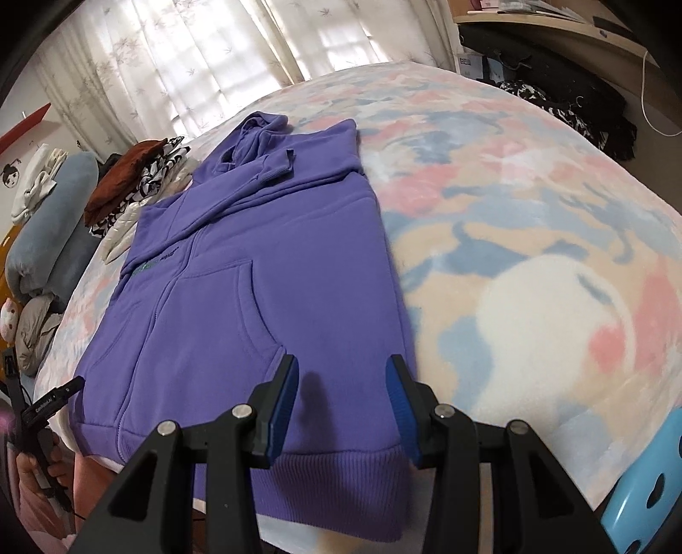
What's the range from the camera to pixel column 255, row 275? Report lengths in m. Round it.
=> approximately 0.23 metres
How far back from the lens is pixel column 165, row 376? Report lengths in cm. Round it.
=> approximately 17 centimetres
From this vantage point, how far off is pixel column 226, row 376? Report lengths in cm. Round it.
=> approximately 16 centimetres
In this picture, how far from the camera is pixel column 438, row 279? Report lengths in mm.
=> approximately 166 millimetres
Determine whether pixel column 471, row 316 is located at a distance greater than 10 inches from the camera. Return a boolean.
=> false
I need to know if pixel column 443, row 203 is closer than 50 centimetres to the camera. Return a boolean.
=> true
